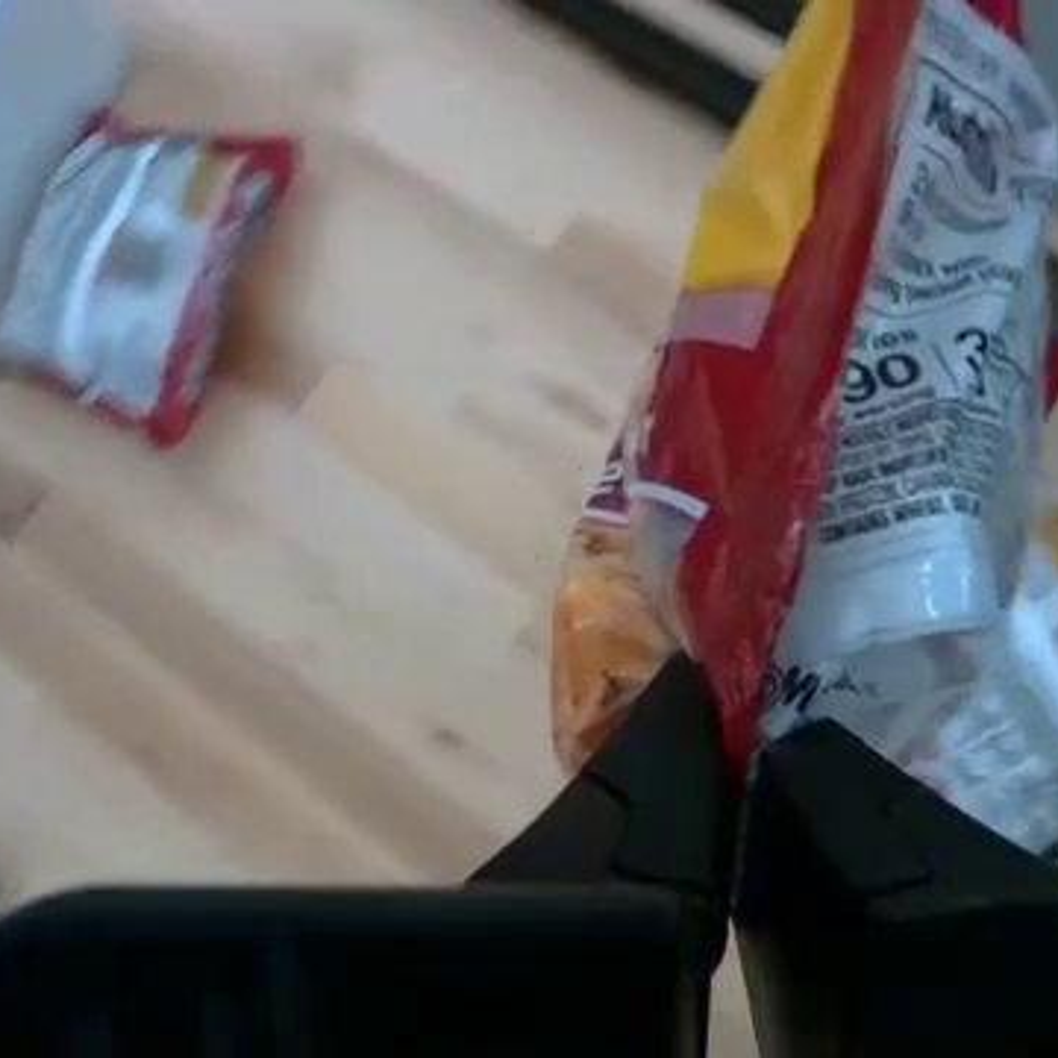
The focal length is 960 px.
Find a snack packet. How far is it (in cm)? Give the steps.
Pixel: (163, 195)
Edge pixels: (81, 401), (188, 137)
Size in pixels = √((188 − 81)² + (401 − 137)²) = 285 px
Real size ≈ 13.1 cm
Distance = focal length × real size / size in pixels = 960 × 13.1 / 285 = 44.1 cm
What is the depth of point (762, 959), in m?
0.081
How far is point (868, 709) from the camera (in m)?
0.099
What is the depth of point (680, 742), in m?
0.081
